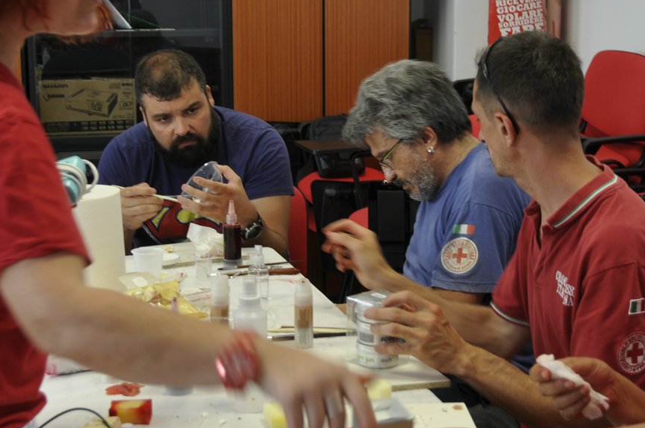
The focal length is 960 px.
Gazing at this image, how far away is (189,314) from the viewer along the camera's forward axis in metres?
2.49

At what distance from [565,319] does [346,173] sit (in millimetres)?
2966

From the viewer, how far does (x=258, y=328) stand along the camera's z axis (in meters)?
2.33

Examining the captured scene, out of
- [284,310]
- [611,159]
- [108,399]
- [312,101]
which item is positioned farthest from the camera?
[312,101]

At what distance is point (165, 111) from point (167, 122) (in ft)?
0.15

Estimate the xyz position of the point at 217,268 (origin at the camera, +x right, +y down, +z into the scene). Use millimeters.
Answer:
(-327, 173, 3072)

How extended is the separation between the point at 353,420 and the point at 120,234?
1.54 m

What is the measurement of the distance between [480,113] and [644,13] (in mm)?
3051

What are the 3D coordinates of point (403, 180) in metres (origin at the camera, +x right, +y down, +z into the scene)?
(0.25, -0.10, 2.98)

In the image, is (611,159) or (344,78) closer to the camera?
(611,159)

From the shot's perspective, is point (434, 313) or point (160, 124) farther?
point (160, 124)

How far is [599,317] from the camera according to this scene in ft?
6.37

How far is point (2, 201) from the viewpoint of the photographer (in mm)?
1194

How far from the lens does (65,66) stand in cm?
563

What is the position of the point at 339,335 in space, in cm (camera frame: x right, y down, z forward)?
(5, 31, 247)

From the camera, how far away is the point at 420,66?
10.00 ft

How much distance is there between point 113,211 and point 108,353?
4.81 feet

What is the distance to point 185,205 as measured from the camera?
3.33m

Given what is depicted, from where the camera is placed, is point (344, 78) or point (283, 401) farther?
point (344, 78)

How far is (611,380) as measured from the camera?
5.84 feet

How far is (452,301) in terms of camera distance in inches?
98.7

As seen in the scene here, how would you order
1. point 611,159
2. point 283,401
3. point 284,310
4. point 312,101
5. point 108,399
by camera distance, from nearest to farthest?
point 283,401 < point 108,399 < point 284,310 < point 611,159 < point 312,101

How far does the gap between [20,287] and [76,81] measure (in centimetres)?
467
